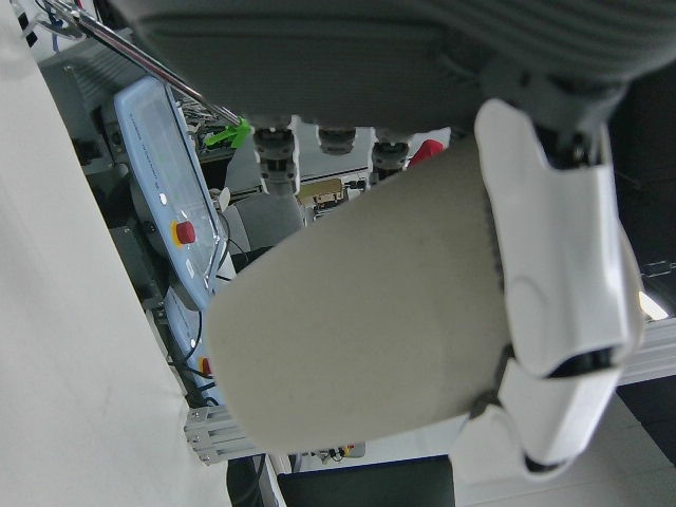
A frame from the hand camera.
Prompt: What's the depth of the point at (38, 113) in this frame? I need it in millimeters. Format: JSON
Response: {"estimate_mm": 396}

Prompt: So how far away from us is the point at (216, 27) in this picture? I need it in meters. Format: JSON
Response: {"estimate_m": 0.074}

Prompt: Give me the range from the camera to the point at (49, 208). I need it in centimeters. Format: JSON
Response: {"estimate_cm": 38.8}

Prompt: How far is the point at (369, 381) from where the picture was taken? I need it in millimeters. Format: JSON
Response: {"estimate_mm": 110}

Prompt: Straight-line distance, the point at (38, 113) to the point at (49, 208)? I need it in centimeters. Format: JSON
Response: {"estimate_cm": 8.0}

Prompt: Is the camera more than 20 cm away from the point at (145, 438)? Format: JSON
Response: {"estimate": true}

